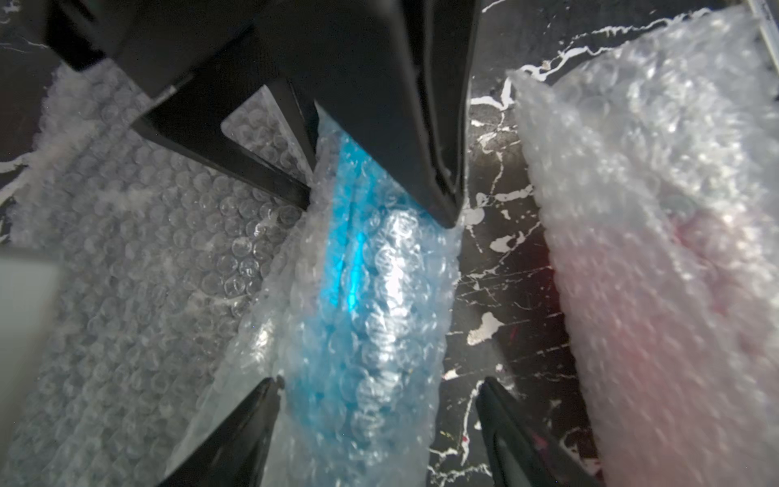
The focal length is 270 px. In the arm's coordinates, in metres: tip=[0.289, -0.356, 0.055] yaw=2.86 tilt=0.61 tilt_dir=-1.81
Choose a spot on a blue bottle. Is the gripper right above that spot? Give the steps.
Blue bottle: at (349, 270)
Going straight down, the gripper lands at: (380, 391)
Error right in the image ≈ -0.011 m
Error up in the image ≈ 0.038 m
Image right, in the arm's axes = (cos(yaw), sin(yaw)) = (cos(2.86), sin(2.86)) = (-0.961, 0.278)
Image up, in the arm's axes = (-sin(yaw), cos(yaw)) = (-0.278, -0.961)
Move = error right × image right + error up × image up = -0.011 × (-0.961, 0.278) + 0.038 × (-0.278, -0.961) = (0.000, -0.040) m
Goal = tip + move = (0.289, -0.356) + (0.000, -0.040) = (0.289, -0.396) m
Length of the move = √(0.000² + (-0.040)²) = 0.040 m
Lined up (within 0.02 m)? 0.040 ≥ 0.02, so no
